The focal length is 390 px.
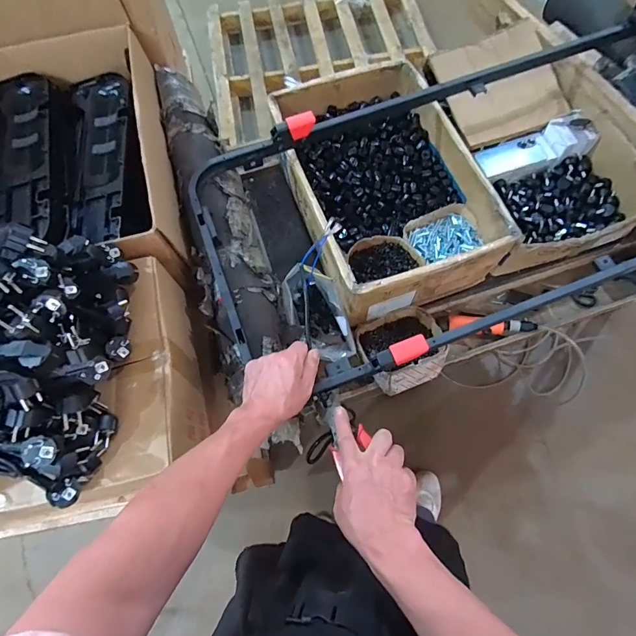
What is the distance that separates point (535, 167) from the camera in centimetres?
92.3

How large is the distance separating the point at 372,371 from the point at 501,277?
0.475 meters

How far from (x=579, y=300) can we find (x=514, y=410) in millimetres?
663

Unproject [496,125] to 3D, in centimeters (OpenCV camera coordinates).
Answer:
(42.4, -45.8, 92.1)

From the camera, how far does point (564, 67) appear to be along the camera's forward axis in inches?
35.35

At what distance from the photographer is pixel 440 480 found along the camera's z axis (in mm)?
1379

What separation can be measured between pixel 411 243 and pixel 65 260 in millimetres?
643

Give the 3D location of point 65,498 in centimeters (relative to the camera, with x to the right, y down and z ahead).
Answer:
(-31.6, 22.6, 48.5)

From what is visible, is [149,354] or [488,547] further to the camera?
[488,547]

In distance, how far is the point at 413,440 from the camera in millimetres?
1419

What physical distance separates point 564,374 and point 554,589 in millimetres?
747

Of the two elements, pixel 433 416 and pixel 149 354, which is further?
pixel 433 416

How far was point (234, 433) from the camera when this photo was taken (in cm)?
48.2

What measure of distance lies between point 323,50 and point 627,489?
225.0 cm

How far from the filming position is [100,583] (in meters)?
0.330

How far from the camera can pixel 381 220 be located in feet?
2.955

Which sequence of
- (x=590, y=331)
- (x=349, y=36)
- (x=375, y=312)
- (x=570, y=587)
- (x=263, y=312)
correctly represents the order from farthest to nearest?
(x=349, y=36), (x=590, y=331), (x=570, y=587), (x=375, y=312), (x=263, y=312)

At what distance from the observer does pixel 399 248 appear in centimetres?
83.9

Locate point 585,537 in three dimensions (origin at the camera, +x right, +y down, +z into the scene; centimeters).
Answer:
(91.3, 75.1, 132.4)

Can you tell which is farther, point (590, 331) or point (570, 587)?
point (590, 331)

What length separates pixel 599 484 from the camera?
1323mm

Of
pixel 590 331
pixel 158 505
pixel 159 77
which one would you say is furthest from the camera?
pixel 590 331

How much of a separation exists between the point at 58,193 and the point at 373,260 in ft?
2.068
